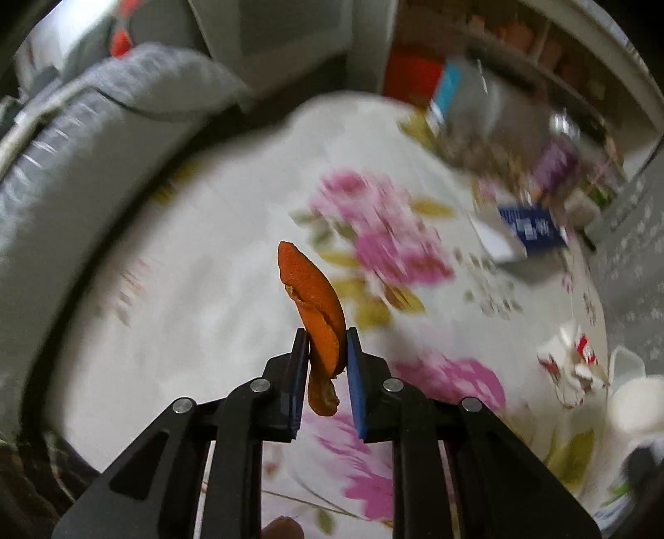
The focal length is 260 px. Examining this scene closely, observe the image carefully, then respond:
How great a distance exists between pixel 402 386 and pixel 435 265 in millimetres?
158

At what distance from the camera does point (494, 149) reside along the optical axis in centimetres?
26.7

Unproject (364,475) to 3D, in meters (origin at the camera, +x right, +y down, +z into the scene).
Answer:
(0.026, 0.137, 0.132)

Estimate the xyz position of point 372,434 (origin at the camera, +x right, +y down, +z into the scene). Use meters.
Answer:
(0.013, 0.047, 0.064)

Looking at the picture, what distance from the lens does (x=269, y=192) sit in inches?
9.42

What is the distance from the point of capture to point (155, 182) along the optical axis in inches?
9.16

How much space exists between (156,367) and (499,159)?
455mm

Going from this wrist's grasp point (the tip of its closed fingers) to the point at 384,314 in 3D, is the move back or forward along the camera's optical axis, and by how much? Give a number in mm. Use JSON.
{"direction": "forward", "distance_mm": 57}

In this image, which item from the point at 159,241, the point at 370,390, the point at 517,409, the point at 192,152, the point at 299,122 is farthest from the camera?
the point at 299,122

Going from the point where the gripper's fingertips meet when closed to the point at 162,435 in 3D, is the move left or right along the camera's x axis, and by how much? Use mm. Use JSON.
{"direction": "left", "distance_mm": 47}

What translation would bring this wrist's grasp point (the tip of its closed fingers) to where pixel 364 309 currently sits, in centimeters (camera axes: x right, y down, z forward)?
(2.8, -0.8, 5.8)

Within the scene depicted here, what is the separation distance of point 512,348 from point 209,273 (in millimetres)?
271

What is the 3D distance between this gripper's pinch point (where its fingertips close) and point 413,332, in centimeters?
8.4

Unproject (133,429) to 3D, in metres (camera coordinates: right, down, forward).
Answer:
(-0.153, 0.123, 0.128)

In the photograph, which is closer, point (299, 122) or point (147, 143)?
point (147, 143)

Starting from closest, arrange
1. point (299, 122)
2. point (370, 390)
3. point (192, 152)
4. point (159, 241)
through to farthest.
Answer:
point (370, 390)
point (159, 241)
point (192, 152)
point (299, 122)

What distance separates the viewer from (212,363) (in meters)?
0.163

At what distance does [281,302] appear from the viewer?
188 millimetres

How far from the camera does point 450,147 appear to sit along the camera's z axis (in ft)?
0.853

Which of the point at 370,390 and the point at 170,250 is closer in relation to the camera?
the point at 370,390

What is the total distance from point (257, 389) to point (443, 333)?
157 mm

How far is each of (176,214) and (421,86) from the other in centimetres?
75.2

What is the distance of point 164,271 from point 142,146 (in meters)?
0.147

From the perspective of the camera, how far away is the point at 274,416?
0.068 meters

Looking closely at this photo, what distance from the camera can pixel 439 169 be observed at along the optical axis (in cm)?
26.5

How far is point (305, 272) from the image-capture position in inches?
4.71

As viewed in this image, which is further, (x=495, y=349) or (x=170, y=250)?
(x=170, y=250)
